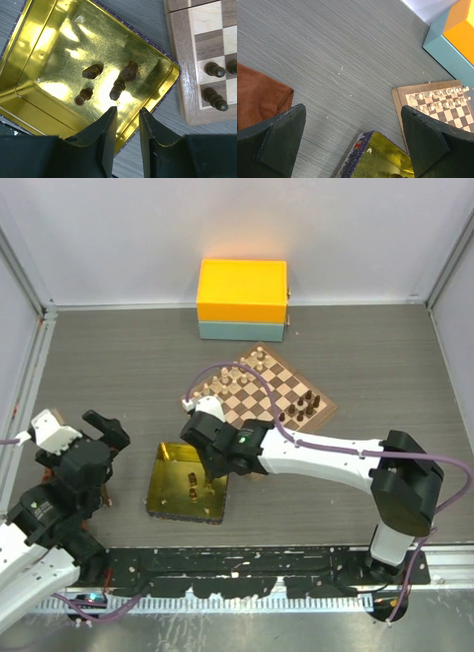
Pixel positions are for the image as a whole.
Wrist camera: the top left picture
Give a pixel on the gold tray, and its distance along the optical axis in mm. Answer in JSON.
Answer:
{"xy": [19, 80], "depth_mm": 237}

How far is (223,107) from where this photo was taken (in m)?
0.150

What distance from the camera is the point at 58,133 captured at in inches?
8.86

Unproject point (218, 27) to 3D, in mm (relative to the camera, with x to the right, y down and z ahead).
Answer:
(109, -68, 167)

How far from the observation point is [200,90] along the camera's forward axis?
189 millimetres

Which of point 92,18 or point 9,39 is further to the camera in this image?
point 92,18

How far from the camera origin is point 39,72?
231 millimetres

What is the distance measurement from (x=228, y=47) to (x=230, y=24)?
0.024 metres

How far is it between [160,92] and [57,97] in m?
0.147

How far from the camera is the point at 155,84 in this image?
0.214 m

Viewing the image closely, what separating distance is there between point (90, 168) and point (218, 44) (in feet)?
0.608

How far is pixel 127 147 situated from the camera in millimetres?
252

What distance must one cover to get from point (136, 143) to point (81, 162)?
0.209 meters

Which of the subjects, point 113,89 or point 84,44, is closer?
point 113,89

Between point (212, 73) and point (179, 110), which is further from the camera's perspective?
point (179, 110)

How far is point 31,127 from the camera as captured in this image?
207mm

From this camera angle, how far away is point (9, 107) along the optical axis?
8.34 inches

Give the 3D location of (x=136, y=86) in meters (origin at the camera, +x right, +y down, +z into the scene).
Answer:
(0.025, -0.004, 0.218)
